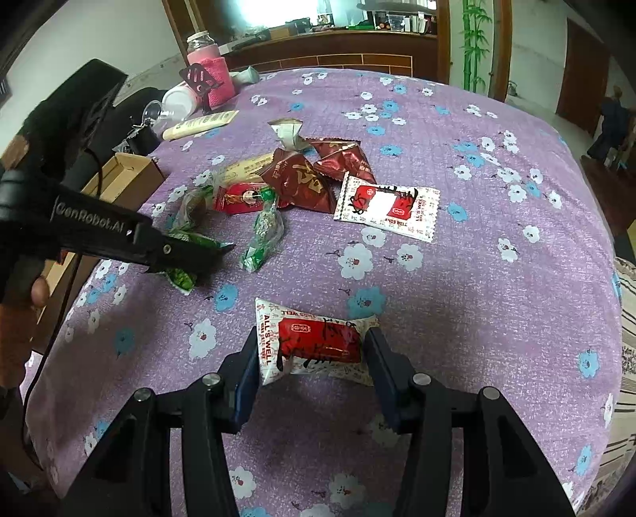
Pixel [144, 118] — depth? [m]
around 0.333 metres

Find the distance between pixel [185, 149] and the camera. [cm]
around 29.9 centimetres

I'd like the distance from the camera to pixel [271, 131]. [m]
around 0.272 metres

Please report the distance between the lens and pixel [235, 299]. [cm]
around 15.3 centimetres

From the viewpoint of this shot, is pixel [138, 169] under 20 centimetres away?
nope

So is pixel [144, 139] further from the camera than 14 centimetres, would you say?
yep

